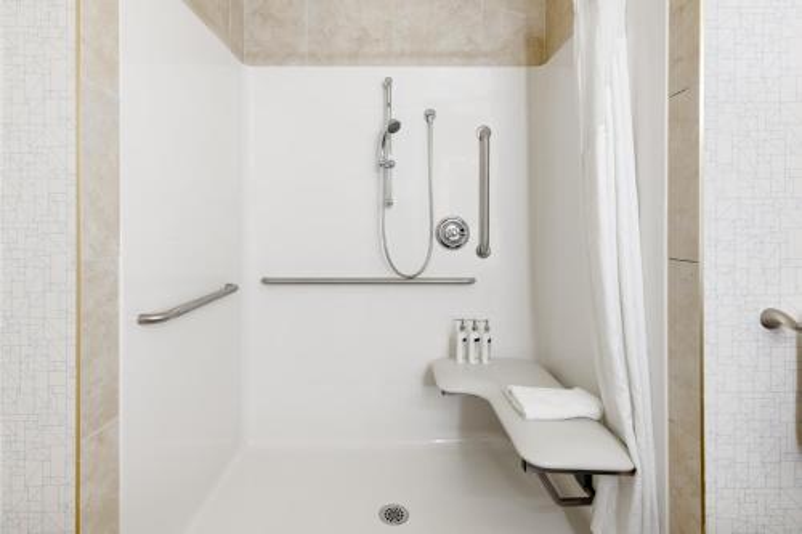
<question>The folded white towel at pixel column 554, row 403 — how long is it? Measure in m.</question>
<answer>approximately 0.4 m</answer>
<question>Give me the longest visible dimension of the vertical grab bar at pixel column 485, row 193. Measure in m.</question>
<answer>approximately 0.7 m</answer>
<question>Which one is more in the foreground, the shower hose at pixel column 430, row 210 or the folded white towel at pixel column 554, row 403?</question>
<answer>the folded white towel</answer>
<question>How long is the horizontal grab bar at pixel column 368, row 281 in reality? Measure in m.</question>
<answer>approximately 1.1 m</answer>
<question>What's the camera depth reading for the wall-mounted shower bench at pixel column 539, row 435? Measure in m.</question>
<answer>approximately 2.2 m</answer>
